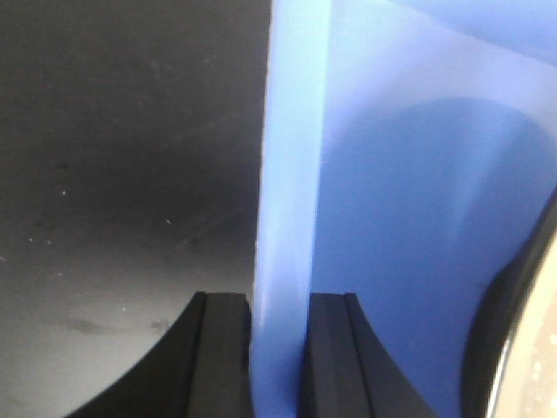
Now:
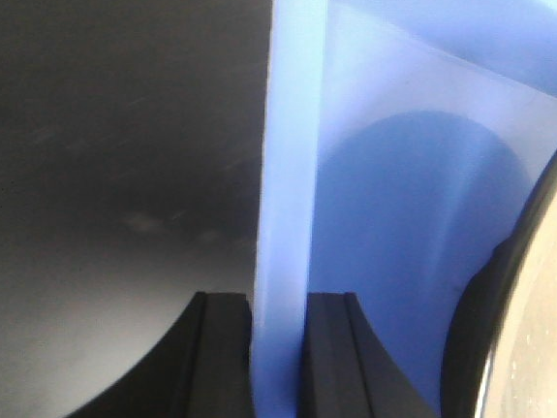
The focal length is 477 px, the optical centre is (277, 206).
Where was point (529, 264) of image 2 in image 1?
moved
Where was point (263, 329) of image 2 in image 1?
moved
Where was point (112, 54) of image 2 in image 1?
[29, 142]
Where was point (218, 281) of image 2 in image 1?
hidden
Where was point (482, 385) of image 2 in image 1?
moved
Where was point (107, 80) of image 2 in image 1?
[25, 172]
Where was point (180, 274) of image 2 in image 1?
hidden
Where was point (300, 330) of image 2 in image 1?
moved
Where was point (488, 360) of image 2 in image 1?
moved
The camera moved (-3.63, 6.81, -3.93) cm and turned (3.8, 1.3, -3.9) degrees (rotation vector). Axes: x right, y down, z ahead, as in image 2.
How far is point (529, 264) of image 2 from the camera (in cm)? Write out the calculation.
Same point in image 1: it moved, so can't triangulate
Depth by eye ≈ 9.8 cm
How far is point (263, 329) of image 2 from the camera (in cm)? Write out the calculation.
Same point in image 1: it moved, so can't triangulate
Depth by eye ≈ 9.5 cm
